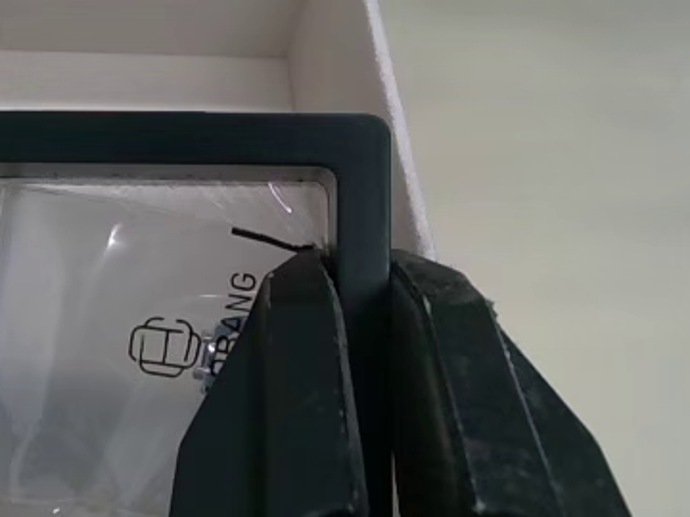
**Question:** What's the distance to the spot at (368, 25) from the camera position, in centimetres?
**Answer:** 13.8 cm

**Question:** What's the distance to the spot at (94, 403) from the camera position, in centimetres?
**Answer:** 9.8 cm

**Question:** What's the distance to the spot at (336, 251) from the camera position, in centimetres?
**Answer:** 9.4 cm

**Question:** What's the distance to the spot at (319, 221) from the camera position, in centimetres?
**Answer:** 10.3 cm

